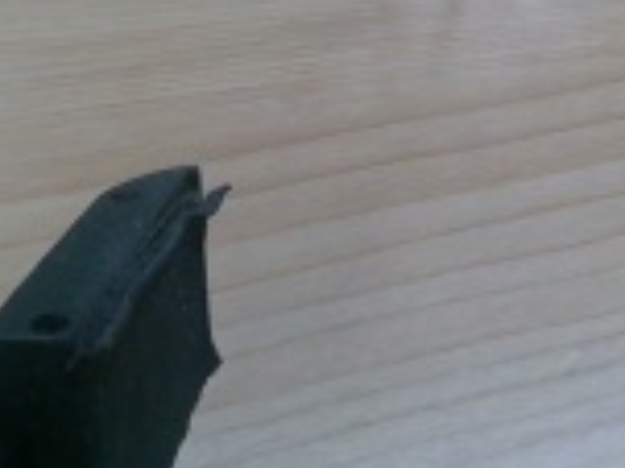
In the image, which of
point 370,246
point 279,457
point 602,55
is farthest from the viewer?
point 602,55

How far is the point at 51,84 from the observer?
201 millimetres

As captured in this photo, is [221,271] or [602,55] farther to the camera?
[602,55]

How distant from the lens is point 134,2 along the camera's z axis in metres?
0.216

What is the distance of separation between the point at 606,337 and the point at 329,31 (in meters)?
0.096

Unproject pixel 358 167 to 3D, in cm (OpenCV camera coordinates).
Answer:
(1.0, -1.4, 19.3)

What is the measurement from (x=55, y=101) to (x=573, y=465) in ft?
0.426

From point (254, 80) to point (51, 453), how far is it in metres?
0.145

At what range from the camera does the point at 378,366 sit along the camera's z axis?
169 mm

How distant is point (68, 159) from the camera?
191 mm

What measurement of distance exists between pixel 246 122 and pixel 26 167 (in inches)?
1.83

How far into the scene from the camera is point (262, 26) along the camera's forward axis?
21.4 centimetres

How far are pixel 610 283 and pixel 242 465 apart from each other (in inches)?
3.21

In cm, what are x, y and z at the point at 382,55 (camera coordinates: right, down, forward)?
(1.7, -4.2, 21.0)

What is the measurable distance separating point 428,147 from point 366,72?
25 millimetres

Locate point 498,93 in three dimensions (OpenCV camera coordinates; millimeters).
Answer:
(44, -33, 206)

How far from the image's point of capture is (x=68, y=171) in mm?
189

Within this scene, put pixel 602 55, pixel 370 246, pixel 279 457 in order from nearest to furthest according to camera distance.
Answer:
pixel 279 457 < pixel 370 246 < pixel 602 55

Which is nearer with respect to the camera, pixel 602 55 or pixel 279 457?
pixel 279 457

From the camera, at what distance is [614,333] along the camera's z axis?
0.174 m

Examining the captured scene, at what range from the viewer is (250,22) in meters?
0.214

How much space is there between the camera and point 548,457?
0.160m
